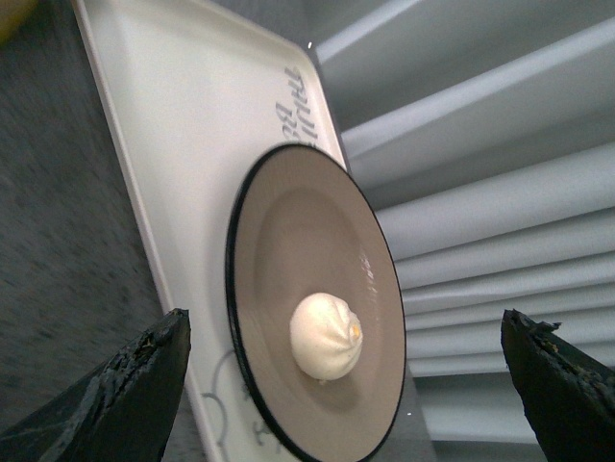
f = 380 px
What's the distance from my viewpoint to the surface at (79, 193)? 19 centimeters
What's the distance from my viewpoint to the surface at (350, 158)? 48 centimeters
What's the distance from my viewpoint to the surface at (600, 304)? 36 centimeters
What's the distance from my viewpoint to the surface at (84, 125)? 20 centimeters
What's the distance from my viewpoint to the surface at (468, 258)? 42 centimeters
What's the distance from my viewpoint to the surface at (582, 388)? 7 centimeters
